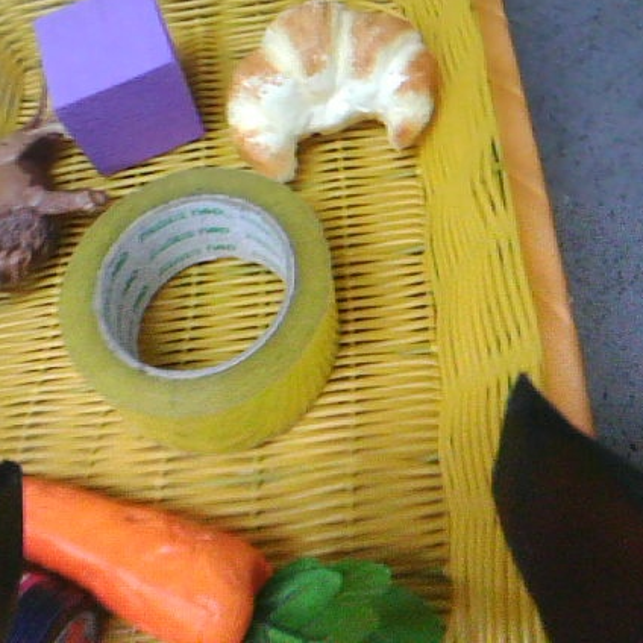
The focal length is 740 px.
Is it at most 0.06 m in a straight line from the gripper's fingertips to the tape? Write 1 for yes and 0 for no.
0

Please state how far the brown toy at column 17, row 237 has to travel left/right, up/down and forward/back, in directions relative to the camera, to get to the tape at column 226, row 407.
Right by 0.098 m, down by 0.063 m, back by 0.082 m.

Euclidean distance to the gripper's fingertips: which is larger, that of the purple block at column 122, row 97 or that of the yellow basket at column 451, row 294? Name the object.
The purple block.

